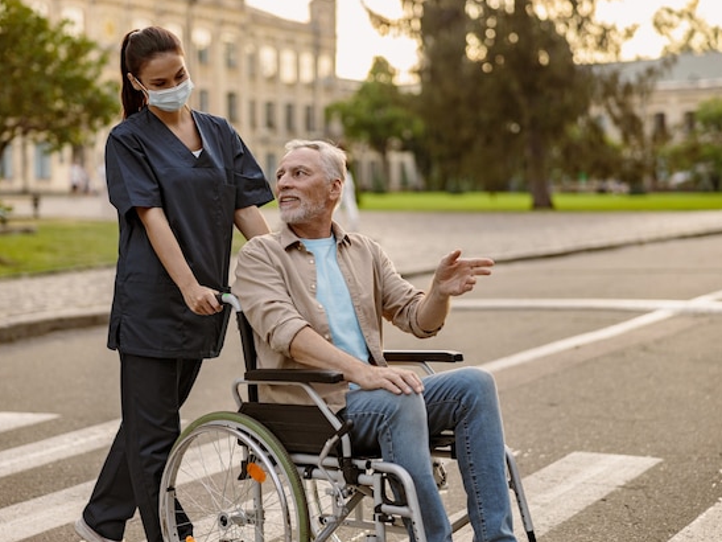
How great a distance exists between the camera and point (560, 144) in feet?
153

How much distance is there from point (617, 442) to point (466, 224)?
27159mm

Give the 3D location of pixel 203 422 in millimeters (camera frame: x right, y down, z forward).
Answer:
(-509, 490, 4203)

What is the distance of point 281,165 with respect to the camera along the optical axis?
173 inches

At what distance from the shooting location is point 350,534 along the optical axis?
5.07 metres

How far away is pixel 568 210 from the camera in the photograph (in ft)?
147

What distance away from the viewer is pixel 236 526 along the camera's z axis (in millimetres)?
4301

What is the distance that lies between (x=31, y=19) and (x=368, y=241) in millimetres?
23238

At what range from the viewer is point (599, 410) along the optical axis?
7682 mm

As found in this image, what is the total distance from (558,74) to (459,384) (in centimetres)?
4113

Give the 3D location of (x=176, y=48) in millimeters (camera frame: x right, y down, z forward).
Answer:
(-636, -766, 4464)

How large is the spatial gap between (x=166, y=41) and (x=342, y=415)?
4.66 ft

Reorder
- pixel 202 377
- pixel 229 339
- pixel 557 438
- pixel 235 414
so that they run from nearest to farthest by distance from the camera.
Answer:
1. pixel 235 414
2. pixel 557 438
3. pixel 202 377
4. pixel 229 339

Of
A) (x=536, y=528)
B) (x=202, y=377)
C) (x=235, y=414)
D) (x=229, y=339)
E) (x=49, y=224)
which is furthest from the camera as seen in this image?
(x=49, y=224)

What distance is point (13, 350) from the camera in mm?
11102

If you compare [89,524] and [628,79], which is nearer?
[89,524]

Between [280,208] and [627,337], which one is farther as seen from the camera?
[627,337]

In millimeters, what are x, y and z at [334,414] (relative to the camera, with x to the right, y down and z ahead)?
(-83, 451, 4092)

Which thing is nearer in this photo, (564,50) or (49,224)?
(49,224)

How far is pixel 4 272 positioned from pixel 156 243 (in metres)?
13.7

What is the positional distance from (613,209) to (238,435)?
42728mm

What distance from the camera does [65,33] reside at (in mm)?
27771

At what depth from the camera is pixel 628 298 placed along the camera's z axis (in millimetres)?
13937
